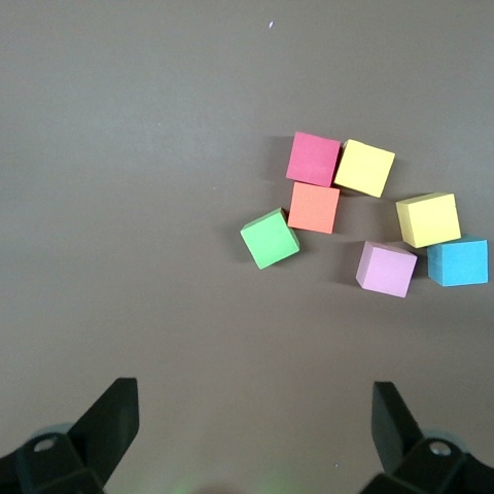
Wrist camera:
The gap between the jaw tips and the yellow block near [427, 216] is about 16.7 inches.
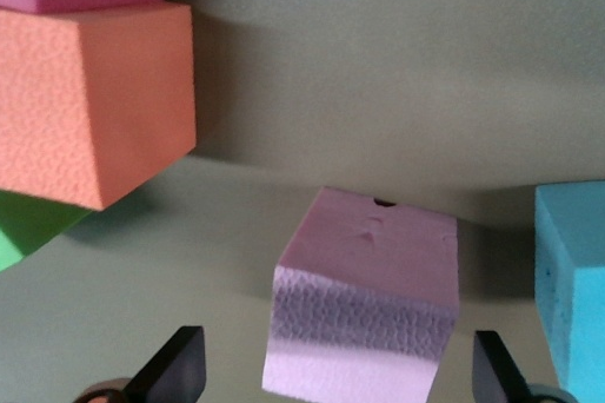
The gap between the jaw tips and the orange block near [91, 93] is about 4.6 inches.
